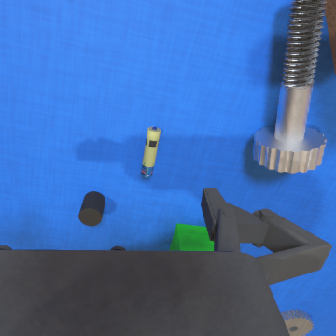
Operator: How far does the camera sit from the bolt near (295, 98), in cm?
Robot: I'd say 19.3 centimeters.
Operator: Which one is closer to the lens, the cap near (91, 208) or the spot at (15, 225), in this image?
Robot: Pretty sure it's the cap near (91, 208).
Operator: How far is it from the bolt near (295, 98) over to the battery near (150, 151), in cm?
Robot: About 10.9 centimeters apart.
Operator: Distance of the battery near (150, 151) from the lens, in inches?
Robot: I'd say 9.1 inches.
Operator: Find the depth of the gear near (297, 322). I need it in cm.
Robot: 36.6 centimeters.
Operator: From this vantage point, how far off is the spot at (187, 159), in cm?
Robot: 24.9 centimeters.
